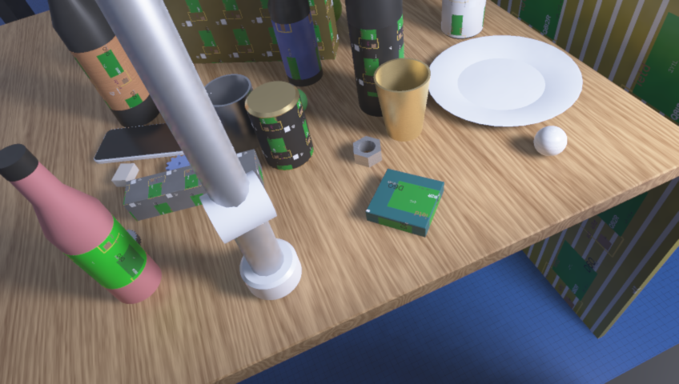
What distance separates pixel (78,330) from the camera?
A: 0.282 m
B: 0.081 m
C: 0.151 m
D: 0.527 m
D
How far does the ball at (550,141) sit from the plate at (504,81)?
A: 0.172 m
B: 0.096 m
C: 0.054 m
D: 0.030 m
A
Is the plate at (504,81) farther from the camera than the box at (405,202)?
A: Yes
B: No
A
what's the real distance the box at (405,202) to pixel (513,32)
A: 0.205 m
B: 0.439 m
B
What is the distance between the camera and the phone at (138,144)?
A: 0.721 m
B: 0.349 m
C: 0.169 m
A
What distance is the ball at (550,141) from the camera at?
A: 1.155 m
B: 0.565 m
B
